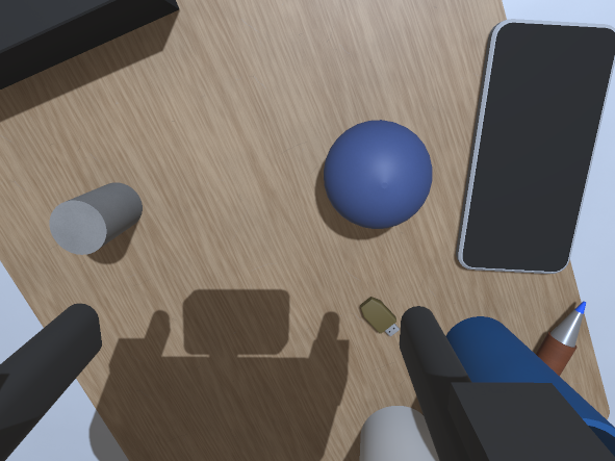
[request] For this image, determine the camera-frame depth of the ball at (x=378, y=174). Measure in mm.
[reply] Approx. 207 millimeters
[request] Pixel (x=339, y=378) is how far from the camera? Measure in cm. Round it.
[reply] Approx. 30 centimeters
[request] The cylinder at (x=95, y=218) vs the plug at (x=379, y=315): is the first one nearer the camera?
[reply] Yes
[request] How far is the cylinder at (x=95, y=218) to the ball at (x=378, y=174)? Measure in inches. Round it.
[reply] Approx. 6 inches
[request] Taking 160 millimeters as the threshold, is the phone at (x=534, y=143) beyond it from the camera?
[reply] Yes
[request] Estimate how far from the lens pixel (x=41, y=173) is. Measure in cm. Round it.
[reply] Approx. 27 centimeters
